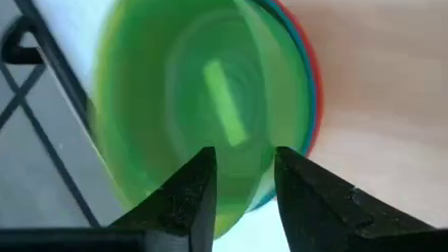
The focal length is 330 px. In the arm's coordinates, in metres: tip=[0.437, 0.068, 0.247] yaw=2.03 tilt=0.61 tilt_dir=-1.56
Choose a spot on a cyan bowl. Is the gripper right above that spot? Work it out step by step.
Cyan bowl: pixel (282, 12)
Going straight down, the gripper lands at: (322, 123)
Offset right in the image ≈ -0.005 m
Offset up in the image ≈ 0.056 m
Image right, in the arm's axes = (cos(yaw), sin(yaw)) = (cos(2.03), sin(2.03)) = (-0.443, 0.896)
Image up, in the arm's axes = (-sin(yaw), cos(yaw)) = (-0.896, -0.443)
Move = offset right · image right + offset up · image up = -0.005 · (-0.443, 0.896) + 0.056 · (-0.896, -0.443) = (-0.048, -0.029) m
Target = tip + move = (0.437, 0.068) + (-0.048, -0.029) = (0.389, 0.039) m
Distance to move = √((-0.048)² + (-0.029)²) = 0.056 m
Lined up (within 0.02 m)? 0.056 ≥ 0.02, so no
